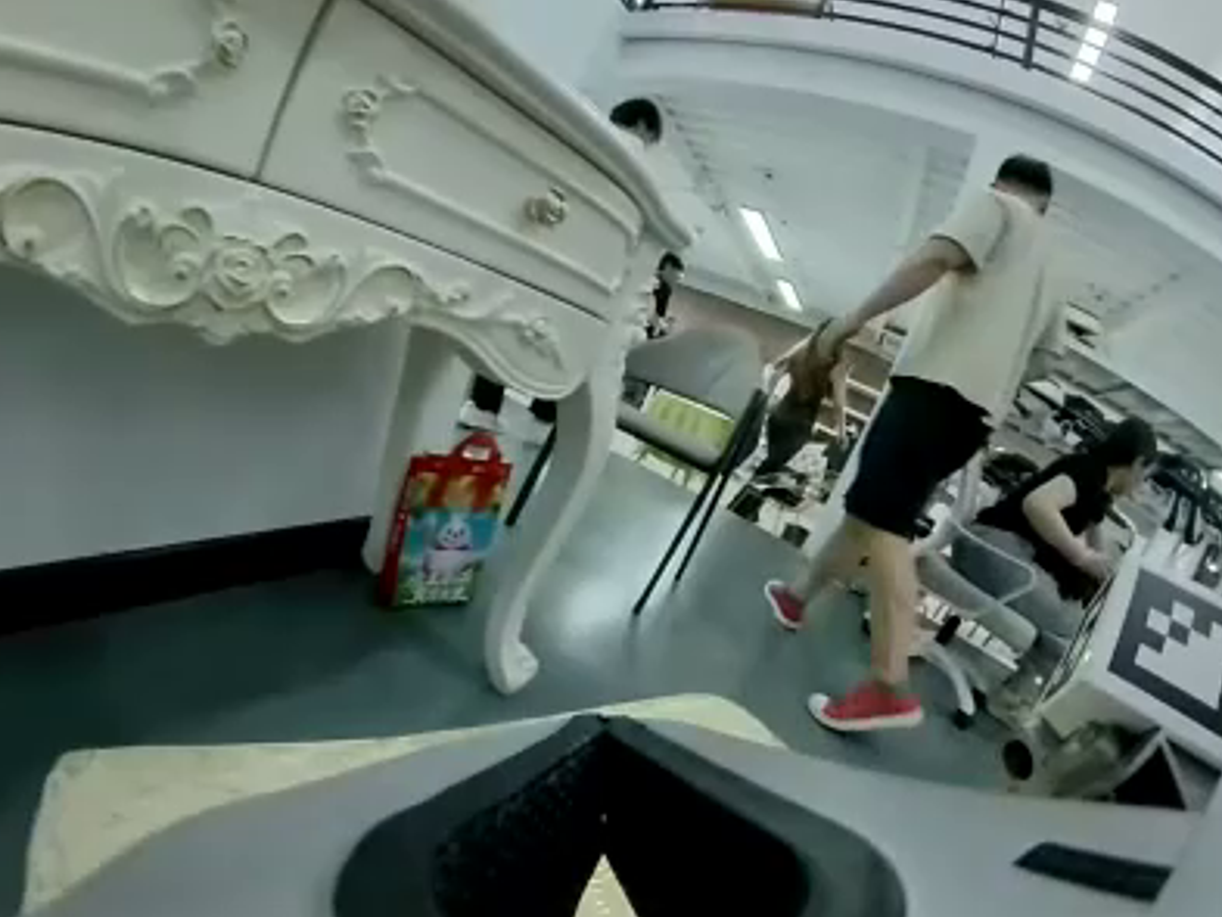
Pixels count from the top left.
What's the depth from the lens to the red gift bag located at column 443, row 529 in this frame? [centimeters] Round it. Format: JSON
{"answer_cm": 81}
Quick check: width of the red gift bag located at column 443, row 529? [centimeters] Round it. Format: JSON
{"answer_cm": 19}
